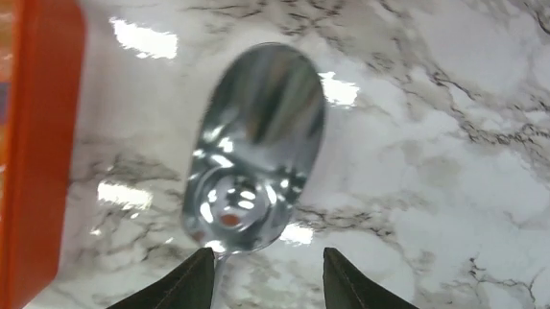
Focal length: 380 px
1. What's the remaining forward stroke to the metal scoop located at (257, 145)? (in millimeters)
55 mm
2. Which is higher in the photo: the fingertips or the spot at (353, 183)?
the spot at (353, 183)
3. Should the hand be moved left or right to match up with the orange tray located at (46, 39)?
left
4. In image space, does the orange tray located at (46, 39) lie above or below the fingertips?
above
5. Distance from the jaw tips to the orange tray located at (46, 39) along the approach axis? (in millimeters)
84 mm
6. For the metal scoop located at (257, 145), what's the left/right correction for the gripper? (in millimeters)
5 mm to the left
